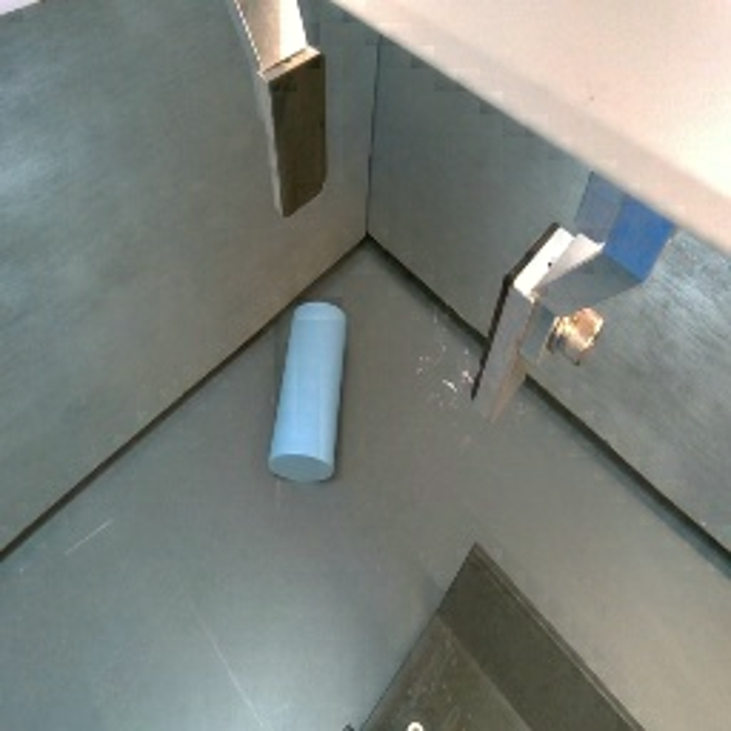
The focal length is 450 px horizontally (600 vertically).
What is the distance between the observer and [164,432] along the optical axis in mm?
323

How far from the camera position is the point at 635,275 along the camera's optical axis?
8.8cm

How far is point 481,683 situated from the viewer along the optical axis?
0.797ft

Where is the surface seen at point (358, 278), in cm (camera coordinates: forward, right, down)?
(39.4, 0.1, -6.0)

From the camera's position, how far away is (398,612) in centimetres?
26.7

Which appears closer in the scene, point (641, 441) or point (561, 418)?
point (641, 441)

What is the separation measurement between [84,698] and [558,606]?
27.6 cm

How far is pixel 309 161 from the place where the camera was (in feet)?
0.47

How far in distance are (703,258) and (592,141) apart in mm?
288

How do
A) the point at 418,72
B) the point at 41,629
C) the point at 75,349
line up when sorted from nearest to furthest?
the point at 41,629 → the point at 75,349 → the point at 418,72

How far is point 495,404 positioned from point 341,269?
0.29 meters

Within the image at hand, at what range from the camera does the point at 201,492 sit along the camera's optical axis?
302 mm

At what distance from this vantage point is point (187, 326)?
0.33 metres

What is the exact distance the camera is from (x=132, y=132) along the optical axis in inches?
11.96

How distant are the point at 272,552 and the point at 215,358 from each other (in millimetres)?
122

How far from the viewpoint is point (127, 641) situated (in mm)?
259

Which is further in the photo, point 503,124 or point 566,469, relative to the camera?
point 503,124

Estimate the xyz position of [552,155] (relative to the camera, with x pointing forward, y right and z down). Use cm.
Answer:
(32.8, 14.5, -11.8)

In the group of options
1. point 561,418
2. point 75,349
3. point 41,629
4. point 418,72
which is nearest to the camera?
point 41,629

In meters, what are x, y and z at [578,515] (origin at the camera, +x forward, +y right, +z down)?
(0.294, 0.146, 0.073)

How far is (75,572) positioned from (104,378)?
94mm

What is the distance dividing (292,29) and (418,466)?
0.757 feet

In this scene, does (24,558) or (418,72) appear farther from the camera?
(418,72)
